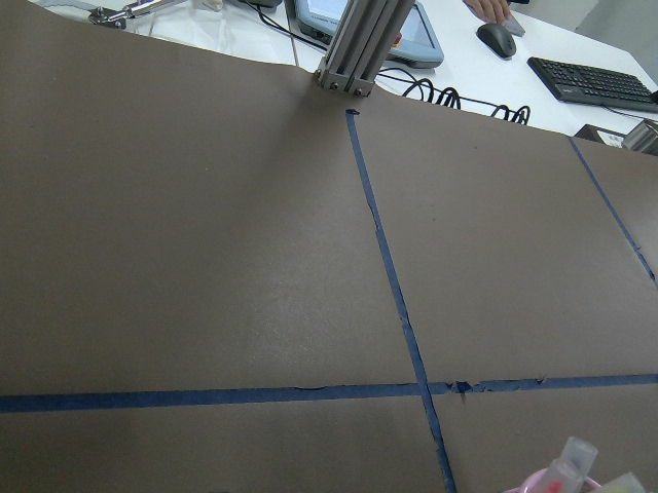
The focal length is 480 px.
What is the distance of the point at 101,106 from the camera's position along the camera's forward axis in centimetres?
43.7

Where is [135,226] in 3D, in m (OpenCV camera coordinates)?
(-0.154, -0.018, 0.378)

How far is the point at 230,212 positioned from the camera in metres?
0.422

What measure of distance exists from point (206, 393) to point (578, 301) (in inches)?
16.38

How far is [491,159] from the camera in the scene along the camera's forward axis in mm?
633

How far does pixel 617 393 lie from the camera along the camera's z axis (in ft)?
1.538

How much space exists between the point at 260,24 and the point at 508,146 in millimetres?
456

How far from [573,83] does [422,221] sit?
0.854m

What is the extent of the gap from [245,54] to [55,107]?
1.253 feet

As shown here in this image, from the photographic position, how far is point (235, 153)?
0.466 m

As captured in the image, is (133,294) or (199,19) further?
(199,19)

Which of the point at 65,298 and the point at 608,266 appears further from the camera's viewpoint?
the point at 608,266

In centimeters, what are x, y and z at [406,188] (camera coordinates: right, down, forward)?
(8.6, -6.8, 53.3)

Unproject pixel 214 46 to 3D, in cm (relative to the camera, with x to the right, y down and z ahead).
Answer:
(-17.2, -30.3, 71.4)

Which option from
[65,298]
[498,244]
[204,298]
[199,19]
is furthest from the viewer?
[199,19]

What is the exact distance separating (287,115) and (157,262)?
24.1 centimetres

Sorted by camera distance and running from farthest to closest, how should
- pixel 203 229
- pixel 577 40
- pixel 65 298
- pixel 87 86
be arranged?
pixel 577 40
pixel 87 86
pixel 203 229
pixel 65 298

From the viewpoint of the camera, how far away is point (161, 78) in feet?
1.599

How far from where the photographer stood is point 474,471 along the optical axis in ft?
1.194

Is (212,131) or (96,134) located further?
(212,131)

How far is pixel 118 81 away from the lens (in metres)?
0.463

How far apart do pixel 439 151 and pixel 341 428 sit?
1.248 ft

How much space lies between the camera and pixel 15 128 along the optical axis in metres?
0.389
